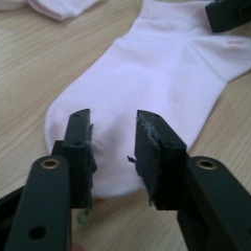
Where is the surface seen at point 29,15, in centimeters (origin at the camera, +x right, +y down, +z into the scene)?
(-7.4, -8.6, 16.7)

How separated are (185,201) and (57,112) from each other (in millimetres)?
73

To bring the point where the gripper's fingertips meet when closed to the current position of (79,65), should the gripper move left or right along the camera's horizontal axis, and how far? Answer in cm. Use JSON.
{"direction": "left", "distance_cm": 2.3}

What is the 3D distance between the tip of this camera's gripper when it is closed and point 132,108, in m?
0.022

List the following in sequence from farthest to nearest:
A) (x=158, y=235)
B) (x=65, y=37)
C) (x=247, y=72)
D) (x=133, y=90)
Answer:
(x=247, y=72)
(x=65, y=37)
(x=133, y=90)
(x=158, y=235)

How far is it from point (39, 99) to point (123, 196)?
72mm

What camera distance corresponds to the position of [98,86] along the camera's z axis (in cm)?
13.1

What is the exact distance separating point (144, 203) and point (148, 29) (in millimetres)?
133

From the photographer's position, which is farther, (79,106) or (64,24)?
(64,24)

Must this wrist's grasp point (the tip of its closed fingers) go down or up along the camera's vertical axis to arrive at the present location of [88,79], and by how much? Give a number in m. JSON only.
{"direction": "up", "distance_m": 0.034}

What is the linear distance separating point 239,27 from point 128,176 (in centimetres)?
19.3

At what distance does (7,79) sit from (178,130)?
0.103m

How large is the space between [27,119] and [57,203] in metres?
0.077

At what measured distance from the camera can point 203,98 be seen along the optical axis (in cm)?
15.1

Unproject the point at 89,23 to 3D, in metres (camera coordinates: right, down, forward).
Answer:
(-0.029, -0.081, 0.177)

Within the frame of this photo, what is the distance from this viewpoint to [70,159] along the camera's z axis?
7.2 cm

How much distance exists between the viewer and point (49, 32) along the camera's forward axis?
0.160 metres

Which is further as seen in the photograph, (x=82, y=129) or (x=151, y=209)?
(x=151, y=209)

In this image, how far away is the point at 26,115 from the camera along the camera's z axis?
119 mm

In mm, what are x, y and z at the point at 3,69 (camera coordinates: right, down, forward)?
(-76, -35, 132)

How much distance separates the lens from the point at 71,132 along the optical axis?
0.079 m

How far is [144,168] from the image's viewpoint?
88 millimetres

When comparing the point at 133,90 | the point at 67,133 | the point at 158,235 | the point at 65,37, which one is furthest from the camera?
the point at 65,37

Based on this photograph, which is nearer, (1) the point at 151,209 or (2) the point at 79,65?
(1) the point at 151,209

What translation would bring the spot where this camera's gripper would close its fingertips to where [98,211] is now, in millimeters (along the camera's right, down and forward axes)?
(-5, 33, -10)

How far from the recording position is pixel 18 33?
0.500 feet

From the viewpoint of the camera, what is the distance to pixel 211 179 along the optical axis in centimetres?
6.7
